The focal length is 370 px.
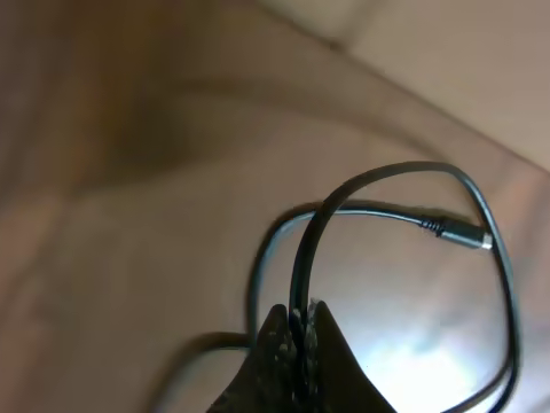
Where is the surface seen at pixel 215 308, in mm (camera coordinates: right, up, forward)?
(-28, -48, 178)

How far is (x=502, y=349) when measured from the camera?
7.31 inches

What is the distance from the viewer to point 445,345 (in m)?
0.184

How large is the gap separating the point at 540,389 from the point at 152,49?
25.7 centimetres

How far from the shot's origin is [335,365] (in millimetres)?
65

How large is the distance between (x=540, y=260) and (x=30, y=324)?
0.822ft

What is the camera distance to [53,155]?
170 mm

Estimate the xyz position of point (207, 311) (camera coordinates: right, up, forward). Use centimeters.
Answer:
(-3.2, -5.0, 17.8)

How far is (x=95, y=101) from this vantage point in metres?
0.170

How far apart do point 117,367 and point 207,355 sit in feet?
0.140

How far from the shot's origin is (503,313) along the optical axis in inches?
7.29

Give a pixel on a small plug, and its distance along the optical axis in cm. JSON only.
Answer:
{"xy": [456, 234], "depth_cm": 18.2}

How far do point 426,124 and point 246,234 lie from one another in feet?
0.336

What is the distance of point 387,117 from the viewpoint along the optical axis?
0.177 metres

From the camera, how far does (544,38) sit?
0.174m
